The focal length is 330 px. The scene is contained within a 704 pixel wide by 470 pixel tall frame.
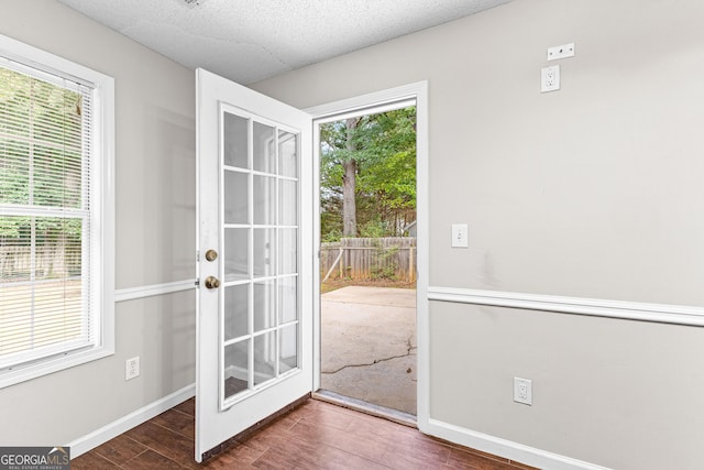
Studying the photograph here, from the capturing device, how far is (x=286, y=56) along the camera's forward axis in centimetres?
225

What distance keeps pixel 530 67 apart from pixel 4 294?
276 centimetres

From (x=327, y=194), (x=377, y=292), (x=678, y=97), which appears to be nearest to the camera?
(x=678, y=97)

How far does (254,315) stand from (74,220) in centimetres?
110

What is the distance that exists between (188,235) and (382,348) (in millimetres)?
2317

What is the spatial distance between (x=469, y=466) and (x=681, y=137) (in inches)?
70.4

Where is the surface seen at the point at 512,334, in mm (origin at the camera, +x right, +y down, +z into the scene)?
(834, 516, 1729)

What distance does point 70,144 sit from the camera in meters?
1.79

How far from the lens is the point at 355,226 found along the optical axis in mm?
7727

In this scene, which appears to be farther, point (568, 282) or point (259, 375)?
point (259, 375)

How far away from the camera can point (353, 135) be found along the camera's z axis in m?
7.39

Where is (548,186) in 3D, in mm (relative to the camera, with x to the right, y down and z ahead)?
(978, -241, 1652)

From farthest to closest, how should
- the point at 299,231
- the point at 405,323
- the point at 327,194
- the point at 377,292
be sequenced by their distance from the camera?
the point at 327,194
the point at 377,292
the point at 405,323
the point at 299,231

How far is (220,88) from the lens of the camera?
1.77 meters

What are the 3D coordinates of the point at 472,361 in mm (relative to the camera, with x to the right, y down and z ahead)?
(662, 696, 1824)

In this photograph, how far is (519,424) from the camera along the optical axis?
1.71m

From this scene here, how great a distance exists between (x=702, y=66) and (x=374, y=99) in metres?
1.50

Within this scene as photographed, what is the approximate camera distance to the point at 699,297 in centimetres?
138

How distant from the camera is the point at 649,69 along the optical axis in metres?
1.45

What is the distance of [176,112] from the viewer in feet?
7.63

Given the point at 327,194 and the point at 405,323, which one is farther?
the point at 327,194

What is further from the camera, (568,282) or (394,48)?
(394,48)

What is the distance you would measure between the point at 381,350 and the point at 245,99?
2776 mm
